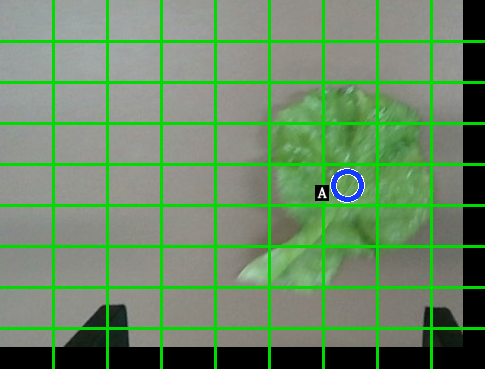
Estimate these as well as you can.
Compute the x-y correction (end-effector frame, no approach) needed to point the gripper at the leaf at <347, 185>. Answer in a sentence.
Relative to where the gripper currently aims, the leaf at <347, 185> lies 3.8 cm to the right and 1.7 cm up.
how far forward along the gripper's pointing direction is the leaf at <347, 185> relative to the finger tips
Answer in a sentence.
The fingertips would draw even with the leaf at <347, 185> after a forward move of 19.2 cm.
